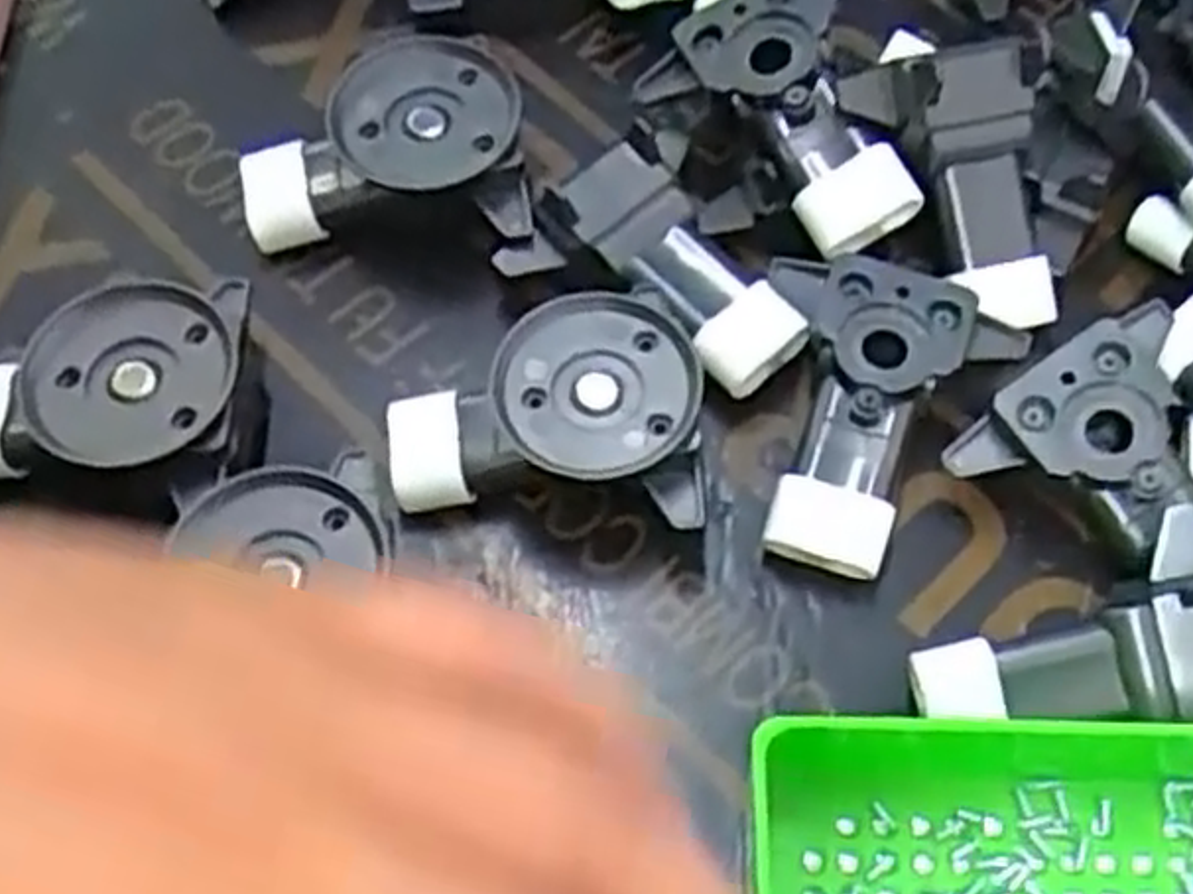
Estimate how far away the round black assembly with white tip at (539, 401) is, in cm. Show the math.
Endpoints: (386, 405), (701, 405)
Actual size ~ 6.6 cm
Size in pixels = 701 - 386 = 315 px
Focal length ~ 1360 px
Depth = focal length * actual size / size in pixels = 1360 * 6.6 / 315 = 28.5 cm
